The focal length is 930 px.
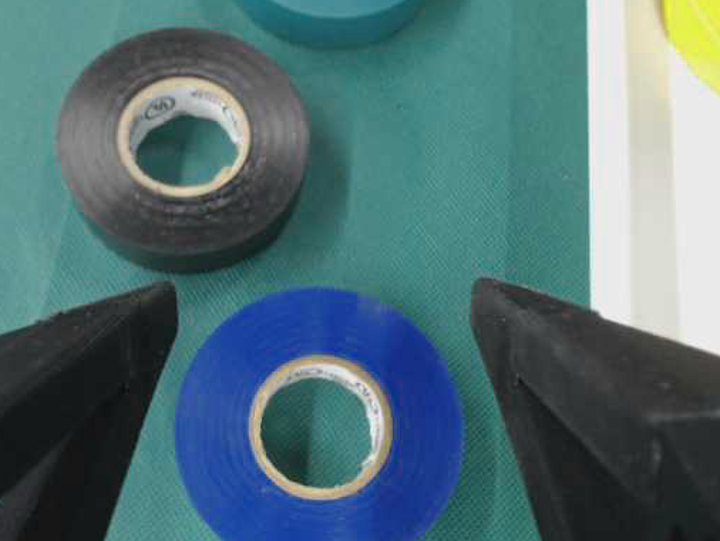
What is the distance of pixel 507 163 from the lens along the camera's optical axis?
0.935ft

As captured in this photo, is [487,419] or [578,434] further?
[487,419]

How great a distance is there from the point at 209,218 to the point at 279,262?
2.8cm

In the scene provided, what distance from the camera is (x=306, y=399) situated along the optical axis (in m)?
0.26

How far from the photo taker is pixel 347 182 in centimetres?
27.7

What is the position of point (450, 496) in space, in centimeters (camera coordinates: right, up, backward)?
(2.3, -5.7, -23.4)

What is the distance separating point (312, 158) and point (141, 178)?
54 mm

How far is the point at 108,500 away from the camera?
4.95 inches

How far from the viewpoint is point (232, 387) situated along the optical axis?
236mm

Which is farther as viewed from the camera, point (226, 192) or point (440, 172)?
point (440, 172)

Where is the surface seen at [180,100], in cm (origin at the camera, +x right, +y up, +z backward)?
(-5.2, 4.9, -26.6)

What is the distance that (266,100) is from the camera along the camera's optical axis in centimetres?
26.1

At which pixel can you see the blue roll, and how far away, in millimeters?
(322, 423), 254 millimeters

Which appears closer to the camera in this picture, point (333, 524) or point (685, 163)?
point (333, 524)

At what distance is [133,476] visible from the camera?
0.24m

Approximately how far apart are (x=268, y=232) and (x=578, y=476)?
148mm

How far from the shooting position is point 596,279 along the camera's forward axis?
0.23 m

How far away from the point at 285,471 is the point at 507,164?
0.375 feet
